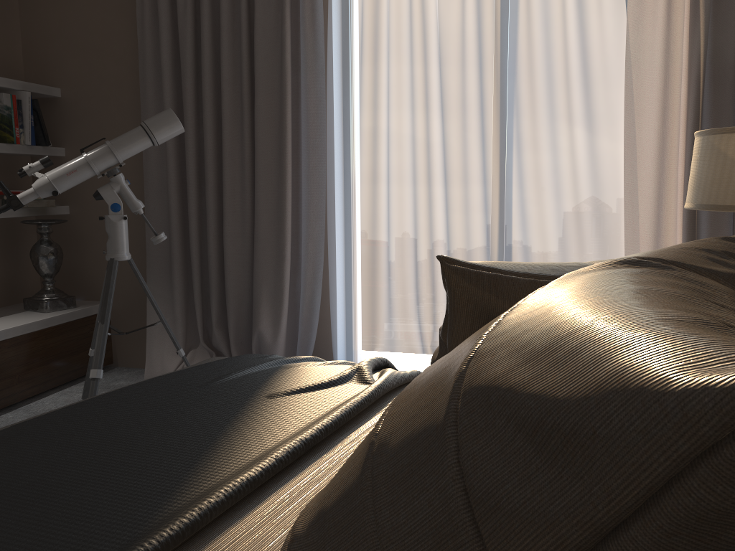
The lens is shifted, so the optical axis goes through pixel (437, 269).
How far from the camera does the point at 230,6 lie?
10.4 ft

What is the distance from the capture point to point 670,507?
29cm

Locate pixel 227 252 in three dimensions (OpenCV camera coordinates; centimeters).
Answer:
(-107, -8, 322)

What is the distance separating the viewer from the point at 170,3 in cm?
324

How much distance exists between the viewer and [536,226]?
3.07 metres

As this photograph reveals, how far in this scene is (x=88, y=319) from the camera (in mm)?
3494

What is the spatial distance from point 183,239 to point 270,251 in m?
0.55

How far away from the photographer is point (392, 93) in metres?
3.10

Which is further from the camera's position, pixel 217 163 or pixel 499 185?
pixel 217 163

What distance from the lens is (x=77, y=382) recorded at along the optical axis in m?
3.40

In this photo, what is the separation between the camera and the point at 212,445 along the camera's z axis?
1.07 metres

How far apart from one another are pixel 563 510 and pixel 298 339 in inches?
120

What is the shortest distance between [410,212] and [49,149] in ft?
6.70

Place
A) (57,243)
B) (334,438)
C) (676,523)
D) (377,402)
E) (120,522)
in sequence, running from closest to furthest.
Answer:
1. (676,523)
2. (120,522)
3. (334,438)
4. (377,402)
5. (57,243)

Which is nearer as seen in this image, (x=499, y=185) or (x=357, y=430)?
(x=357, y=430)

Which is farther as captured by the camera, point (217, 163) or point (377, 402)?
point (217, 163)

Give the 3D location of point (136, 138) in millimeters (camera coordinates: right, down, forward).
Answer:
(-1301, -564, 2732)

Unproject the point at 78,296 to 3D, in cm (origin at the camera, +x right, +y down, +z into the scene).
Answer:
(-209, 16, 369)

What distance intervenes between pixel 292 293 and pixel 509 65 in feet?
5.21

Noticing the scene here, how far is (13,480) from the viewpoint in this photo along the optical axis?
952mm

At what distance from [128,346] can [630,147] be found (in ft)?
9.76

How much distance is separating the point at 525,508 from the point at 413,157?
9.43 feet

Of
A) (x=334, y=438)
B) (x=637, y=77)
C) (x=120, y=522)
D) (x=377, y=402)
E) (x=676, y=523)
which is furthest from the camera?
(x=637, y=77)
